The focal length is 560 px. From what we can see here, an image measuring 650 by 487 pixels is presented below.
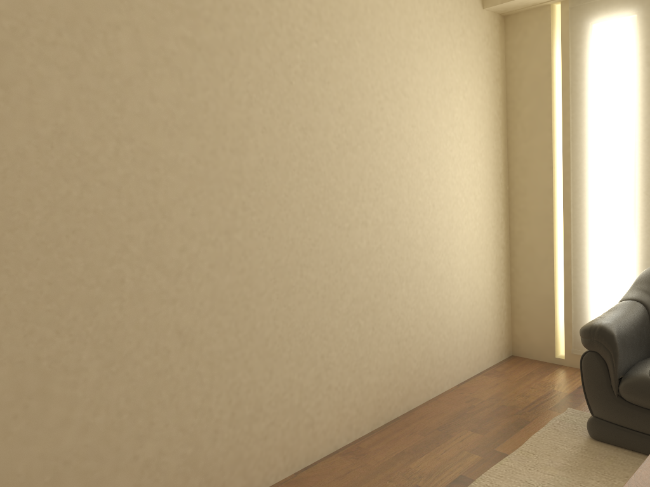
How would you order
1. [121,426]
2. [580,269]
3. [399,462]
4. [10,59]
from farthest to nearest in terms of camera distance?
[580,269]
[399,462]
[121,426]
[10,59]

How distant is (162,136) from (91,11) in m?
0.52

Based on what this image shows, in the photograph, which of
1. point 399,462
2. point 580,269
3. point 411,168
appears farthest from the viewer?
point 580,269

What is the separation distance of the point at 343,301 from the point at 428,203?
0.95 meters

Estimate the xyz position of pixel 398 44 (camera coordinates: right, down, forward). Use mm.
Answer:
(434, -1181, 3331)

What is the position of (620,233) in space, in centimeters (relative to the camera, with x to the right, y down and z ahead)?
(198, -7, 376)

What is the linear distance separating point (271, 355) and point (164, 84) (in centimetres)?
135

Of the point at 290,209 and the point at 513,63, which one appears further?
the point at 513,63

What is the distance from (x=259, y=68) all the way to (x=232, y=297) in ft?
3.53

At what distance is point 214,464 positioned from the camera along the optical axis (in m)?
2.56

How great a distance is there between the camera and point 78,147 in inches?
81.9

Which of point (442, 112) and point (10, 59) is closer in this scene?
point (10, 59)

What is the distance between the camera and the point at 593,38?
372cm

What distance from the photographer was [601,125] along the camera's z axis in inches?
148

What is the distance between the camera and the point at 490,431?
322 centimetres

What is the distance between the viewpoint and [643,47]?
3.52 metres

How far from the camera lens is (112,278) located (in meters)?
2.19

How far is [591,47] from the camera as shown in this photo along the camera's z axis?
3.74 metres

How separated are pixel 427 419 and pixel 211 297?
5.50 feet

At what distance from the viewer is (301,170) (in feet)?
9.33

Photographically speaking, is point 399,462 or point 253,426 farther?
point 399,462

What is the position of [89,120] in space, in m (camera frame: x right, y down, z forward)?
(-0.88, -0.46, 2.10)

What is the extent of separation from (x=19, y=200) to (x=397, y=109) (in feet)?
7.05
